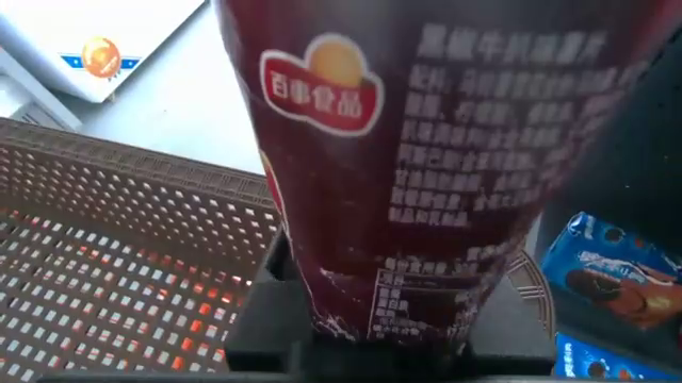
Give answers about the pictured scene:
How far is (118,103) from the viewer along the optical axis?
121.8 cm

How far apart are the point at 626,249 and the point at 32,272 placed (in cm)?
55.0

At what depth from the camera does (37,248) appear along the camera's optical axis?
25.2 cm

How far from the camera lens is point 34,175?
0.221 m

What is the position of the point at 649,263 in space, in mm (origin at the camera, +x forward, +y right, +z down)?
(372, 330, 70)

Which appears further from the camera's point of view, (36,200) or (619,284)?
(619,284)

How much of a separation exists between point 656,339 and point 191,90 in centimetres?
135.4

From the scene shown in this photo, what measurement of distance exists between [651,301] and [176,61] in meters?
1.503

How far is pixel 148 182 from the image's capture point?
0.613ft

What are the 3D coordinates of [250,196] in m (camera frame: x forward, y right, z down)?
(0.176, -0.044, -0.001)

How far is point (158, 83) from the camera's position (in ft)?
4.224

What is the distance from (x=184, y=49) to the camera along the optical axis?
54.02 inches

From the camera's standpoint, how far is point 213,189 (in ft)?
0.584

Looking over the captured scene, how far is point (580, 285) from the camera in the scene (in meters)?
0.430

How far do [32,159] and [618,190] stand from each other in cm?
53.7

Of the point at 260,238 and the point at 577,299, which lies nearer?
the point at 260,238

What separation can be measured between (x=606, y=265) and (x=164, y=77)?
141.5 centimetres

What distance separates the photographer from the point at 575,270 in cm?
42.4

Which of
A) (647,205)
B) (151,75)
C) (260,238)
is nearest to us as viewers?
(260,238)

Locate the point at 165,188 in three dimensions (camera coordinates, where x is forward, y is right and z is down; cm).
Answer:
(18.6, -9.2, -0.5)

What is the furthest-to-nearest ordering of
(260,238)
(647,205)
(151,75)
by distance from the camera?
(151,75) → (647,205) → (260,238)

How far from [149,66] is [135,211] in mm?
1370
